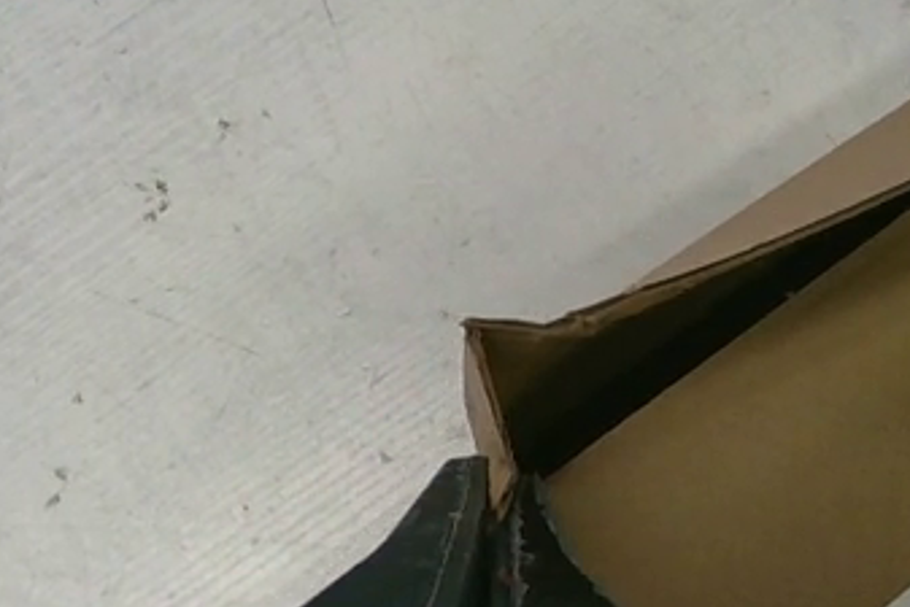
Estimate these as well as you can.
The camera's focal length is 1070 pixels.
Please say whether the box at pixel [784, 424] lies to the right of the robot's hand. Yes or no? Yes
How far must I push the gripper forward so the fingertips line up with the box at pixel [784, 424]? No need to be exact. 1 inch along the approach axis.
